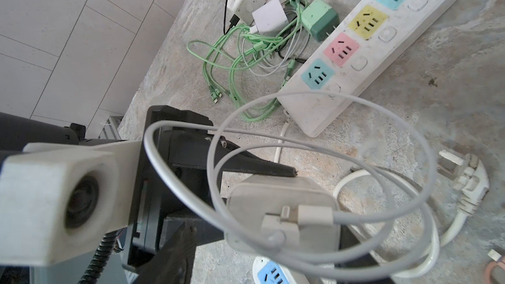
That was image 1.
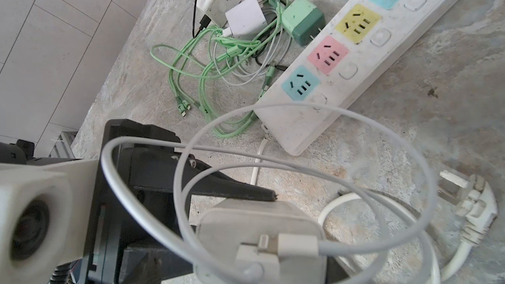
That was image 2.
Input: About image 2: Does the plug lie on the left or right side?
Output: right
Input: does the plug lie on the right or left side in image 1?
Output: right
